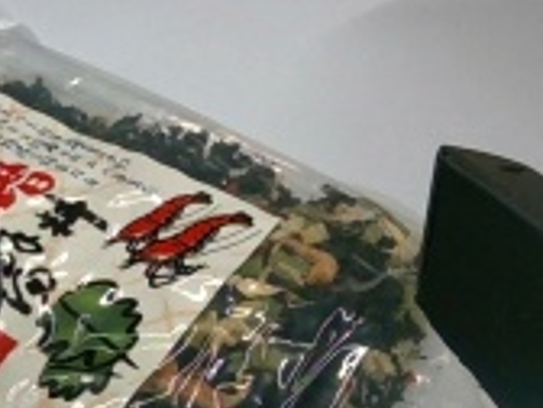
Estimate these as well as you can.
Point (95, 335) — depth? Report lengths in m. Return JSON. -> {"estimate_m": 0.175}
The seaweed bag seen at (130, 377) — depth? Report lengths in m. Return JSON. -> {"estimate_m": 0.168}
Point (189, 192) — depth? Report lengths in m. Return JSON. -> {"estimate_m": 0.223}
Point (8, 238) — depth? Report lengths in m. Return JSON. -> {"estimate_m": 0.196}
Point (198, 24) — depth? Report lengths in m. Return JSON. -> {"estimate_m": 0.337}
